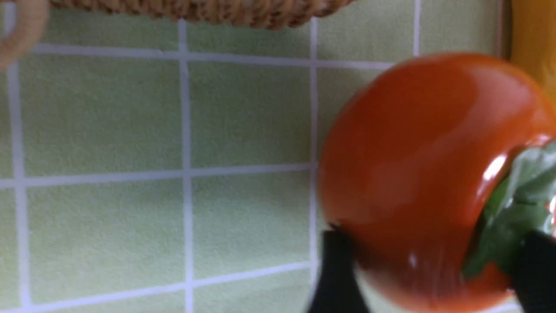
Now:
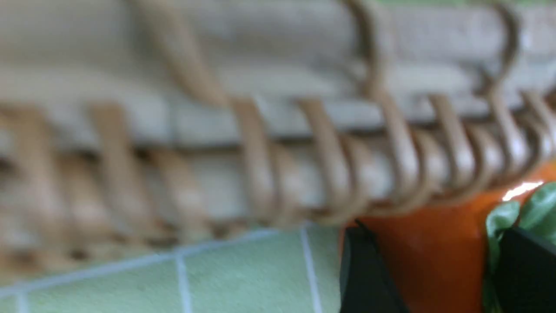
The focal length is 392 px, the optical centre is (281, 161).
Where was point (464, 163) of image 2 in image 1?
out of view
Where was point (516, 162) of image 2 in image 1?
out of view
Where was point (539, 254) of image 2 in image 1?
moved
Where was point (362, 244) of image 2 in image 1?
on the gripper
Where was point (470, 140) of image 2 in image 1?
out of view
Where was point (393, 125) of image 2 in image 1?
out of view
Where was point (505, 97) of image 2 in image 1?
out of view
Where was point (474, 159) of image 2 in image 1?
out of view
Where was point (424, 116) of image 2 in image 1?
out of view
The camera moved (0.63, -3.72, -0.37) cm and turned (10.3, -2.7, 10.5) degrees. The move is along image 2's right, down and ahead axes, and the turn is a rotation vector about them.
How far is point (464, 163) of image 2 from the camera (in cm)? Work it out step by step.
Match in image 1: out of view, so can't triangulate
Depth by eye ~ 8.3 cm
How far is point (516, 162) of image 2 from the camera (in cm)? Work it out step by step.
Match in image 1: out of view, so can't triangulate
Depth by eye ~ 8.6 cm
